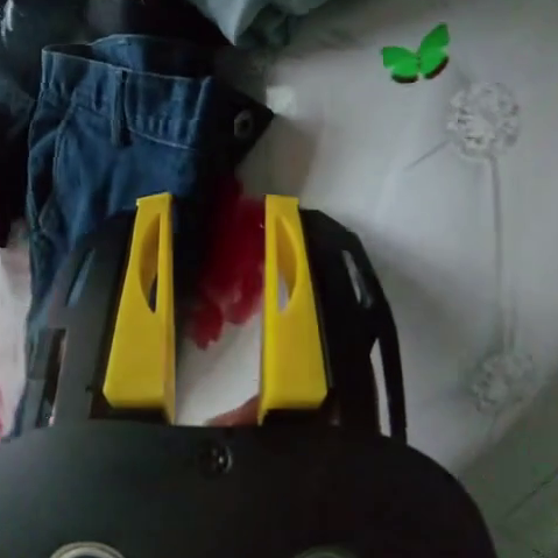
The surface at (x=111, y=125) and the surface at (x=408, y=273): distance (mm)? Approximately 217 mm.
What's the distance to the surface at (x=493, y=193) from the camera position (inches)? I'd estimate 5.3 in.
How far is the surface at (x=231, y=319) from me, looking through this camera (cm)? The surface at (x=231, y=319) sits about 21.9 cm away.
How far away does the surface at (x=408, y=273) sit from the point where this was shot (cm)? I'd estimate 15.9 cm.
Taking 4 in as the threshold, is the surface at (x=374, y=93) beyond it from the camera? Yep
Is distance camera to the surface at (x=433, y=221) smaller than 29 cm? Yep
